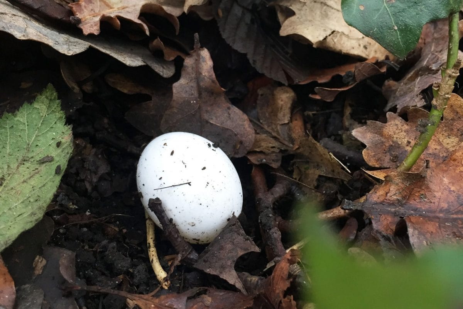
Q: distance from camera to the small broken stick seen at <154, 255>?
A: 7.9 in
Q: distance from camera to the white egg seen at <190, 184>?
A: 7.6 in
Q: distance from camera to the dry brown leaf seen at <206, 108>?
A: 9.0 in
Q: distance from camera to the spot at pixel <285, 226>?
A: 8.0 in
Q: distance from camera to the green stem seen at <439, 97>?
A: 6.9 in
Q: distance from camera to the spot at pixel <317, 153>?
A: 8.8 in
